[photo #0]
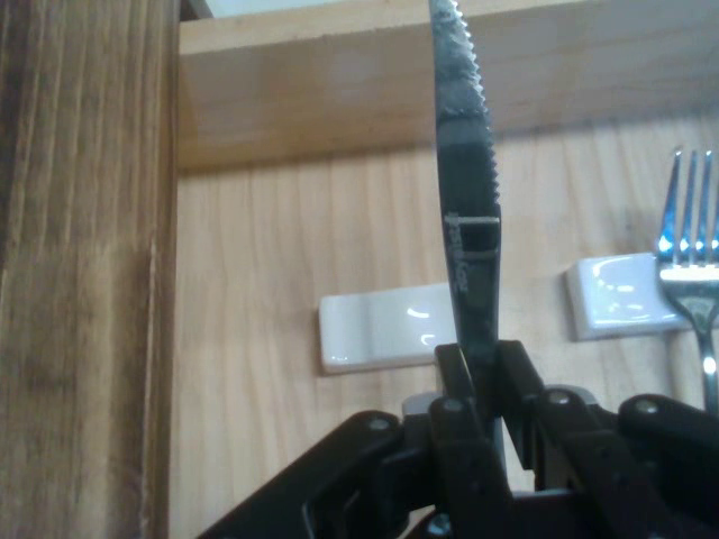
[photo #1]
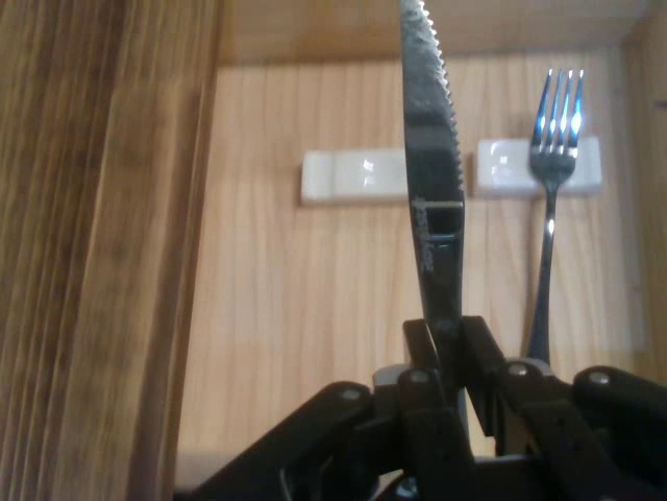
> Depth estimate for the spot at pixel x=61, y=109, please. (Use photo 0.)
23.3 centimeters
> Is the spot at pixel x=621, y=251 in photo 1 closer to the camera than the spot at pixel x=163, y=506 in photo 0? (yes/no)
no
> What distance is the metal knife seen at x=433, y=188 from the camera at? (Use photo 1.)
16.5 centimeters
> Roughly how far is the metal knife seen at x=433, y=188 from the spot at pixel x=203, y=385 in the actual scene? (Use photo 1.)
27.1 centimeters
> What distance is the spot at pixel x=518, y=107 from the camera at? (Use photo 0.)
31.0 centimeters
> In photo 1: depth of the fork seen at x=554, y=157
38.4 centimeters
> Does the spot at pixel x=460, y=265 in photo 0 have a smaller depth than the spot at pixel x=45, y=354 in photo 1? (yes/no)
yes
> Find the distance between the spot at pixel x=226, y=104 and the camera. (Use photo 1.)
44.6 centimeters
